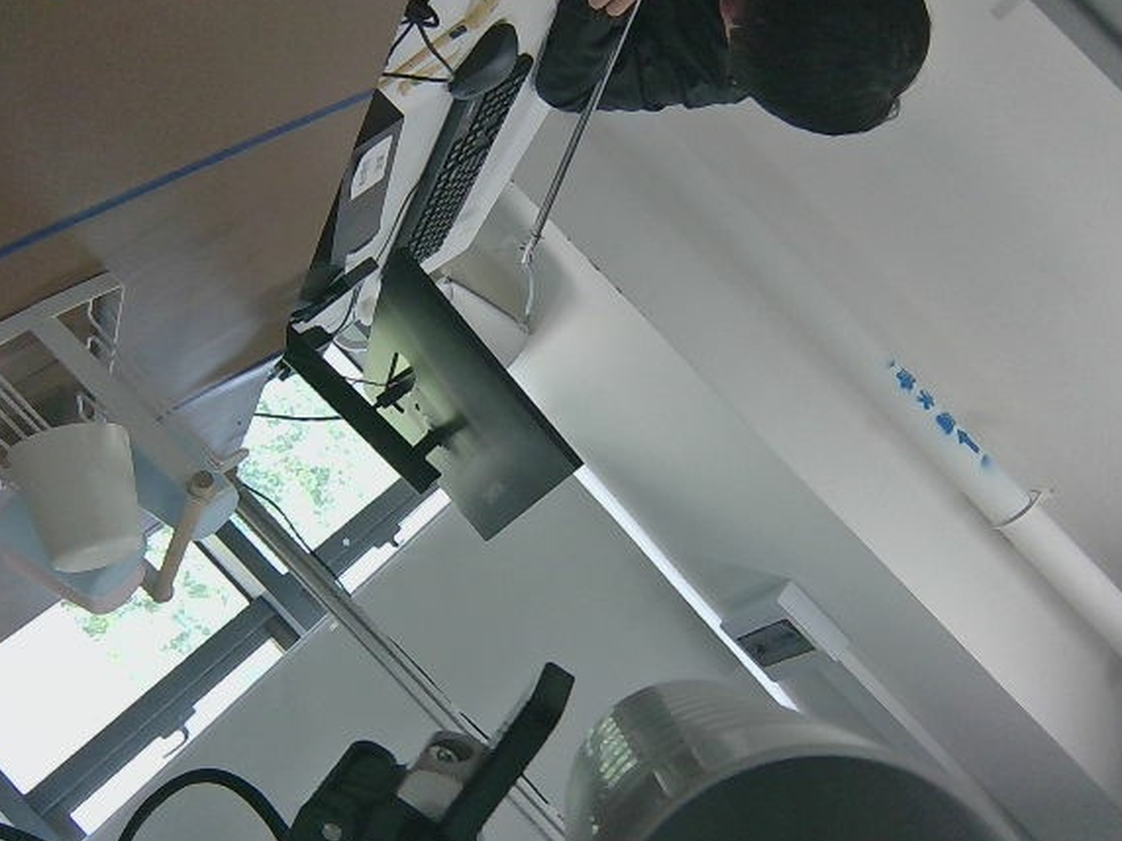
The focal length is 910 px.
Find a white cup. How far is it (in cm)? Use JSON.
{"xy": [71, 473], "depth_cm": 58.5}
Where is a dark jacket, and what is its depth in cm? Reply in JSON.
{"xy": [673, 61], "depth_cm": 130.3}
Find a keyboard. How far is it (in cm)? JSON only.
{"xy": [471, 126], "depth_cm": 123.0}
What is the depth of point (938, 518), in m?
2.43
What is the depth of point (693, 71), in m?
1.30
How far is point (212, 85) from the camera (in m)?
0.58
